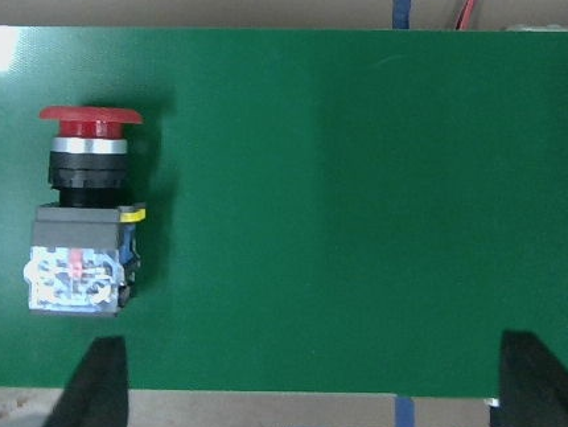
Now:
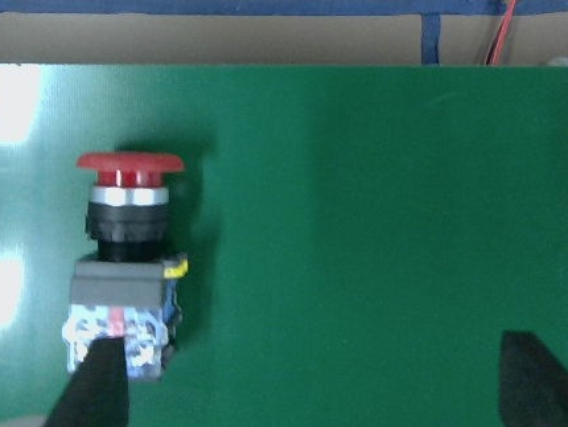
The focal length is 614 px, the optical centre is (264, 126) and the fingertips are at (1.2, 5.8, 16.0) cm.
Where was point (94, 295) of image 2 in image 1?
[54, 237]
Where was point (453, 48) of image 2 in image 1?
[423, 19]
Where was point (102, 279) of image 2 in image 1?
[62, 223]
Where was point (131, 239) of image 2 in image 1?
[90, 186]
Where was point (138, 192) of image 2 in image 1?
[97, 142]
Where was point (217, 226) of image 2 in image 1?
[175, 179]
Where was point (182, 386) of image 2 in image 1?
[140, 325]
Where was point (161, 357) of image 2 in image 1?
[118, 296]
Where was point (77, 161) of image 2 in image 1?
[39, 114]
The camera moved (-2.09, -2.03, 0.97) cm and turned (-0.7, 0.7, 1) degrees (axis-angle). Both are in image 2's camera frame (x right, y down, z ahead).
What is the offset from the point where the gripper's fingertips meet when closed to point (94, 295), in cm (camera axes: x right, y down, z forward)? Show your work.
Match in image 1: (54, 237)
Lens distortion: small
Corrected for the turn = (54, 237) rotated by (0.7, -0.7, -1) degrees = (48, 233)
Parallax in y = 233 − 295 = -62 px
Pixels from centre = 233 − 126 = 107 px
Depth = (focal length × move down − pixels from centre × move ahead) / parallax = (614 × (-2.03) − 107 × 0.97) / (-62) = (-1246.42 − 103.79) / (-62) = -1350.21 / (-62) = 21.8 cm
Right of the camera = (x − centre x) × depth / focal length = (94 − 264) × 21.8 / 614 = -6.0 cm
Down from the camera = (y − centre y) × depth / focal length = (295 − 126) × 21.8 / 614 = 6.0 cm
Offset = (right, down, depth) − fingertips = (-6.0, 6.0, 21.8) − (1.2, 5.8, 16.0) = (-7.2, 0.2, 5.8) cm
Is that point where the fingertips would close? no
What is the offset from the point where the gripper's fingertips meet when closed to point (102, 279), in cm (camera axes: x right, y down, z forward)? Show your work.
Match in image 1: (62, 223)
Lens distortion: small
Corrected for the turn = (62, 223) rotated by (0.7, -0.7, -1) degrees = (56, 219)
Parallax in y = 219 − 279 = -60 px
Pixels from centre = 219 − 126 = 93 px
Depth = (focal length × move down − pixels from centre × move ahead) / parallax = (614 × (-2.03) − 93 × 0.97) / (-60) = (-1246.42 − 90.21) / (-60) = -1336.63 / (-60) = 22.3 cm
Right of the camera = (x − centre x) × depth / focal length = (102 − 264) × 22.3 / 614 = -5.9 cm
Down from the camera = (y − centre y) × depth / focal length = (279 − 126) × 22.3 / 614 = 5.6 cm
Offset = (right, down, depth) − fingertips = (-5.9, 5.6, 22.3) − (1.2, 5.8, 16.0) = (-7.1, -0.2, 6.3) cm
Is that point where the fingertips would close? no
